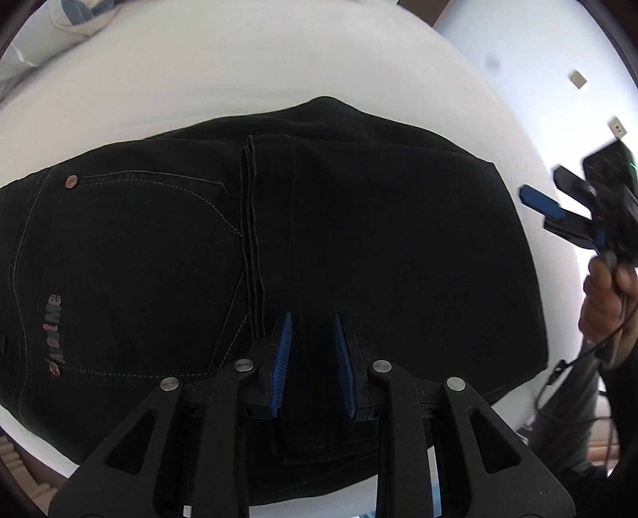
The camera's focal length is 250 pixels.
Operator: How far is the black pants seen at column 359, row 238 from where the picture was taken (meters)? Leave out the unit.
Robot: 0.144
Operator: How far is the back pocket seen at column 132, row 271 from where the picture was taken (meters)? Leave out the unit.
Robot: 0.110
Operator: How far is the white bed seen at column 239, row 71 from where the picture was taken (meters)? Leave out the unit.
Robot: 0.192
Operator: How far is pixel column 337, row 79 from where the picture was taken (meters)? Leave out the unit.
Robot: 0.229
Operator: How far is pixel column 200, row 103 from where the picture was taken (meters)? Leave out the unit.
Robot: 0.165
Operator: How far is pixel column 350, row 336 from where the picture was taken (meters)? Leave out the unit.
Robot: 0.098
